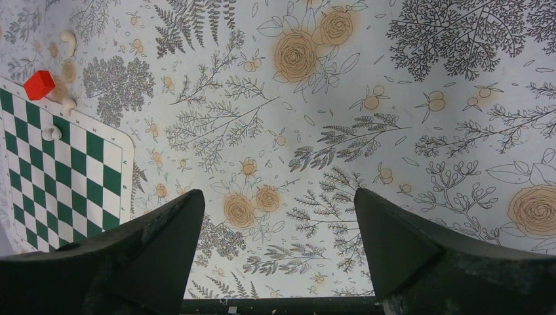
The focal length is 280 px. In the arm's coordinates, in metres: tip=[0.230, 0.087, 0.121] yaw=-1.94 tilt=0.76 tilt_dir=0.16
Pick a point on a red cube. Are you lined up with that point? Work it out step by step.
Red cube: at (39, 85)
Going straight down, the gripper lands at: (337, 153)
Offset right in the image ≈ -0.428 m
Offset up in the image ≈ 0.065 m
Image right, in the arm's axes = (cos(yaw), sin(yaw)) = (cos(-1.94), sin(-1.94)) = (-0.361, -0.933)
Image up, in the arm's axes = (-sin(yaw), cos(yaw)) = (0.933, -0.361)
Move = offset right × image right + offset up × image up = -0.428 × (-0.361, -0.933) + 0.065 × (0.933, -0.361) = (0.215, 0.376) m
Target = tip + move = (0.230, 0.087) + (0.215, 0.376) = (0.445, 0.463) m
Distance to move = √(0.215² + 0.376²) = 0.433 m
Lined up (within 0.02 m)? 0.433 ≥ 0.02, so no
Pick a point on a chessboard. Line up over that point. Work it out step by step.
Chessboard: at (68, 174)
Going straight down, the gripper lands at: (337, 153)
Offset right in the image ≈ -0.423 m
Offset up in the image ≈ -0.069 m
Image right, in the arm's axes = (cos(yaw), sin(yaw)) = (cos(-1.94), sin(-1.94)) = (-0.361, -0.933)
Image up, in the arm's axes = (-sin(yaw), cos(yaw)) = (0.933, -0.361)
Move = offset right × image right + offset up × image up = -0.423 × (-0.361, -0.933) + (-0.069) × (0.933, -0.361) = (0.088, 0.420) m
Target = tip + move = (0.230, 0.087) + (0.088, 0.420) = (0.318, 0.507) m
Distance to move = √(0.088² + 0.420²) = 0.429 m
Lined up before the move (within 0.02 m)? 0.429 ≥ 0.02, so no
